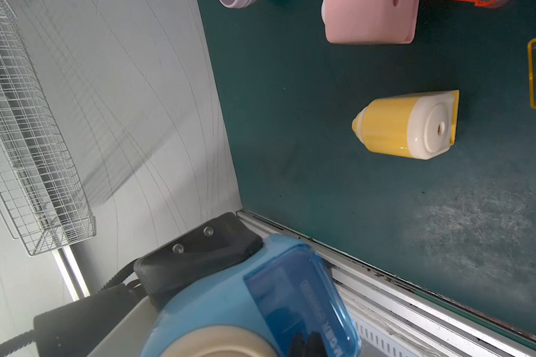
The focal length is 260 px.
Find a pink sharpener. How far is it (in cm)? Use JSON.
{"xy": [370, 3], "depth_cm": 21.5}
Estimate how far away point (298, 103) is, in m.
0.43
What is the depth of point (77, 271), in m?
0.56
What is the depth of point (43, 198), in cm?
50.4
